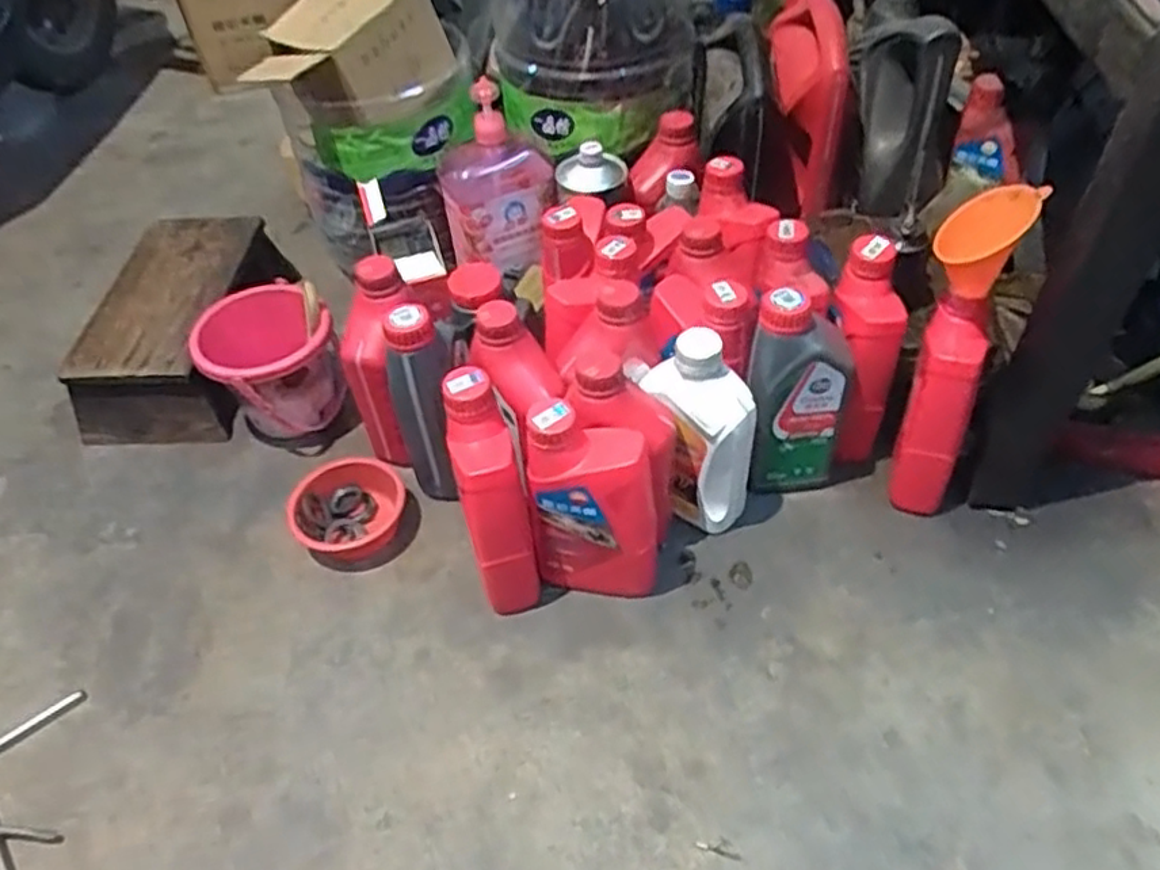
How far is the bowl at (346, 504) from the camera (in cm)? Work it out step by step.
Edge pixels: (286, 504), (406, 504)
Physical size: about 12.6 cm
Apparent size = 406 - 286 = 120 px
Focal length: about 820 px
Depth = focal length * physical size / apparent size = 820 * 12.6 / 120 = 86.1 cm
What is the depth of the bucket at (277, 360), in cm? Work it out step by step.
Edge pixels: (189, 356), (339, 356)
Physical size: about 17.1 cm
Apparent size = 339 - 189 = 150 px
Depth = focal length * physical size / apparent size = 820 * 17.1 / 150 = 93.5 cm
